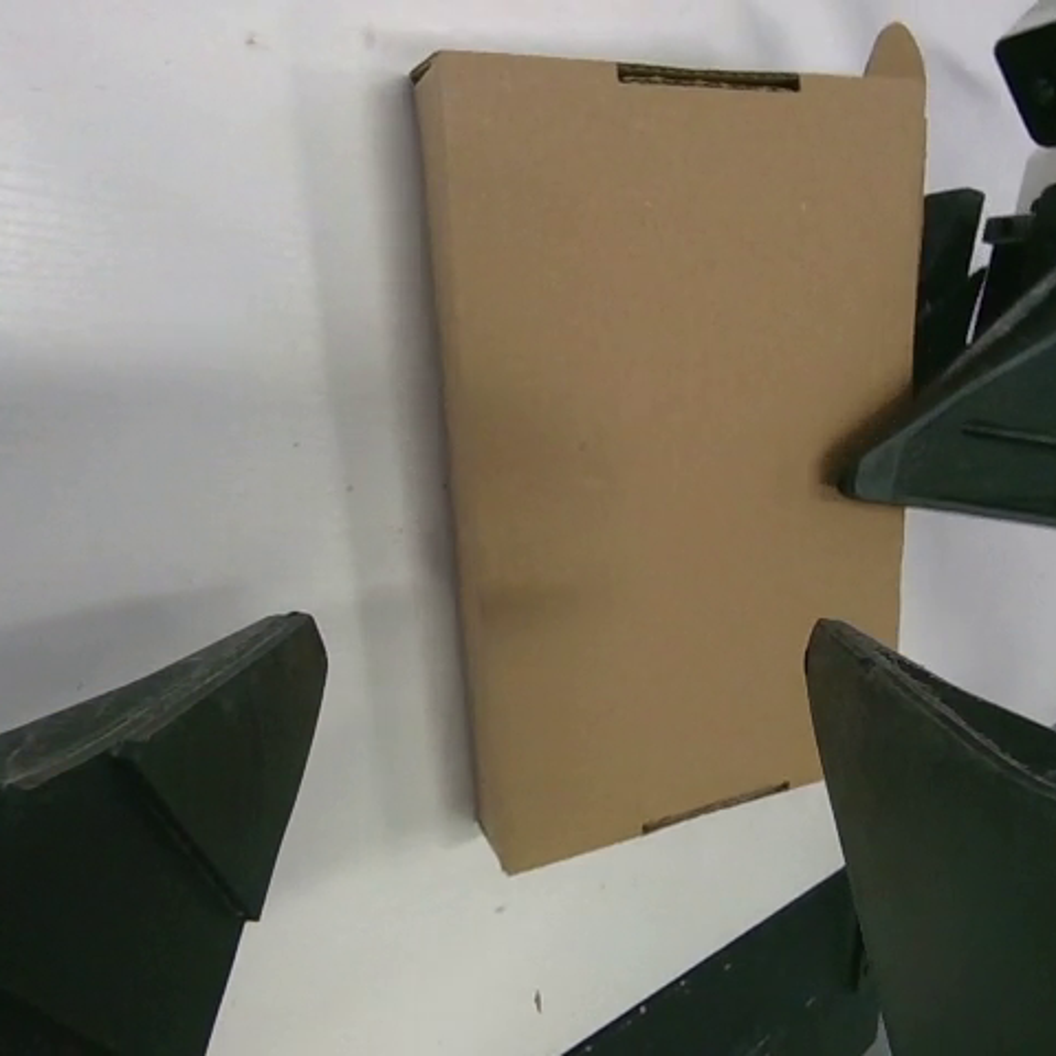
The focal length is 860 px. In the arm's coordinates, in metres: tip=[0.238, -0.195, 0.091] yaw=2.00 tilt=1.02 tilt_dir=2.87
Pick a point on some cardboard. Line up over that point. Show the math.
Cardboard: at (674, 251)
Where the gripper would land: (322, 559)
Offset right in the picture ≈ 0.070 m
Offset up in the picture ≈ 0.074 m
Picture right, in the arm's axes = (cos(yaw), sin(yaw)) = (cos(2.00), sin(2.00)) = (-0.416, 0.909)
Picture up, in the arm's axes = (-sin(yaw), cos(yaw)) = (-0.909, -0.416)
Move = offset right · picture right + offset up · picture up = 0.070 · (-0.416, 0.909) + 0.074 · (-0.909, -0.416) = (-0.096, 0.033) m
New position = tip + move = (0.238, -0.195) + (-0.096, 0.033) = (0.142, -0.162) m
Distance to move = √((-0.096)² + 0.033²) = 0.102 m
Lined up to begin with (within 0.02 m)? 0.102 ≥ 0.02, so no
